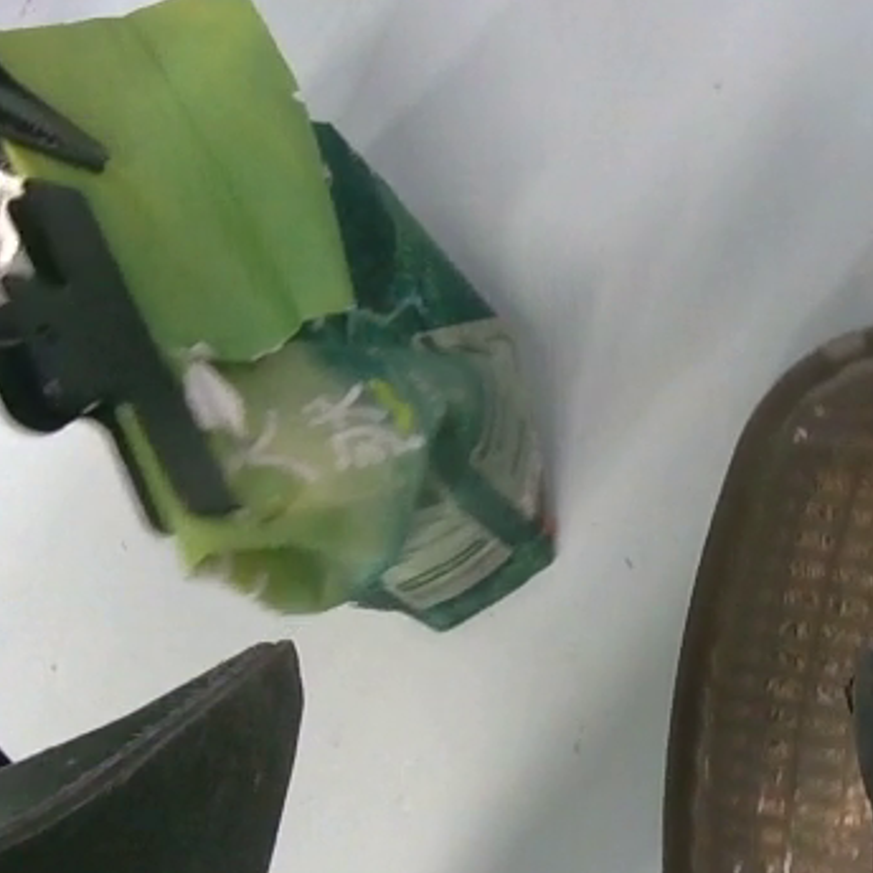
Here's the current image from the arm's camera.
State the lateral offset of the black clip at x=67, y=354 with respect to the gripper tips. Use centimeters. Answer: 12.6 centimetres to the left
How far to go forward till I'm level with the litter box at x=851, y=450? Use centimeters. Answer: 15.1 centimetres
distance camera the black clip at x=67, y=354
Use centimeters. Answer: 24.4 centimetres
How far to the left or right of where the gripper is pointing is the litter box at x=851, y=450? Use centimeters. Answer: 9.0 centimetres to the right
